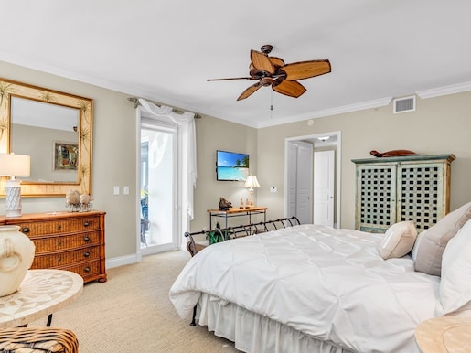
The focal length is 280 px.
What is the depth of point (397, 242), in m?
1.92
